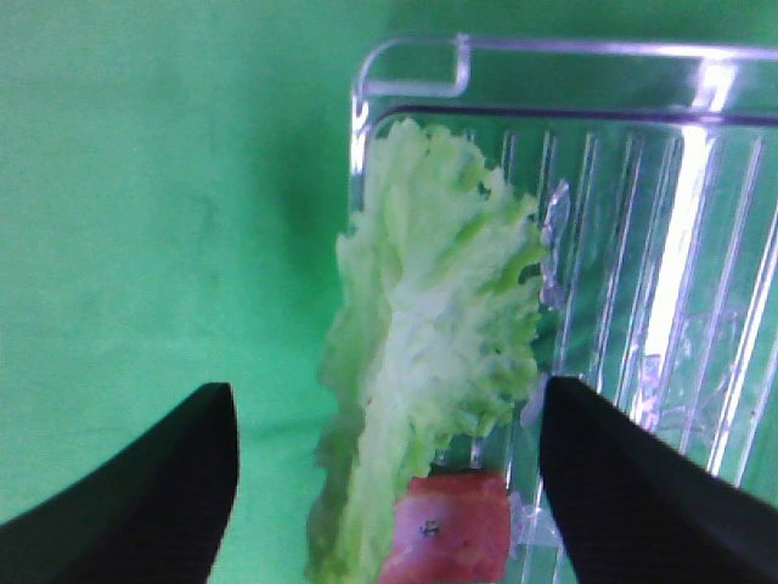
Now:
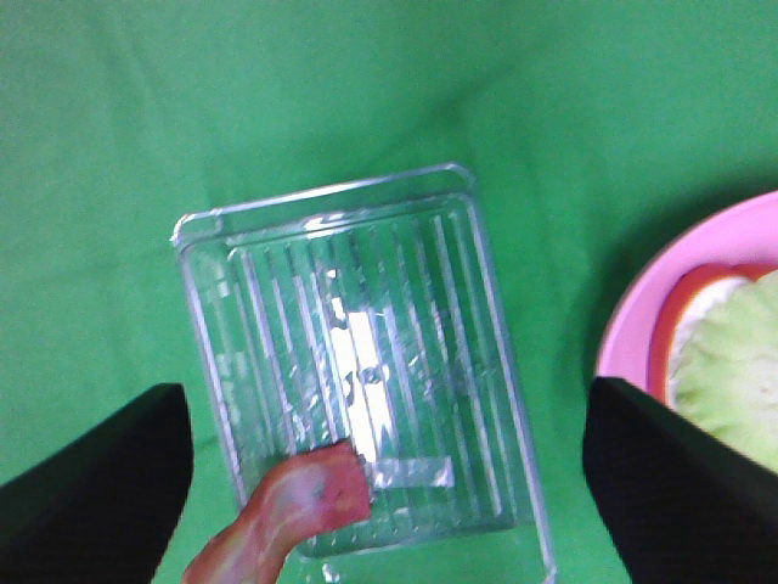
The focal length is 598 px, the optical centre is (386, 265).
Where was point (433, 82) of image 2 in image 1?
out of view
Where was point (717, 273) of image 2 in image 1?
out of view
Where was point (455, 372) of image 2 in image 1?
[703, 410]
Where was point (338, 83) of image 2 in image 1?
out of view
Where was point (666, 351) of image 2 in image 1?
out of view
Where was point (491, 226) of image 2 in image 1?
out of view
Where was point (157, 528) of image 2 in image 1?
on the gripper
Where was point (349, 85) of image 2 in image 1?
out of view
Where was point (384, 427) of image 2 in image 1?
hidden
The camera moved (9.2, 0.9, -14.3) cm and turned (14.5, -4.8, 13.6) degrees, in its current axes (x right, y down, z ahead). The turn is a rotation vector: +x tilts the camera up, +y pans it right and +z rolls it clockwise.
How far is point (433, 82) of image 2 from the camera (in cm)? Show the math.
In image 1: out of view, so can't triangulate
Depth by eye ~ 29.7 cm
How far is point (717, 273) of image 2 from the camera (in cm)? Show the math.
In image 1: out of view, so can't triangulate
Depth by eye ~ 28.4 cm
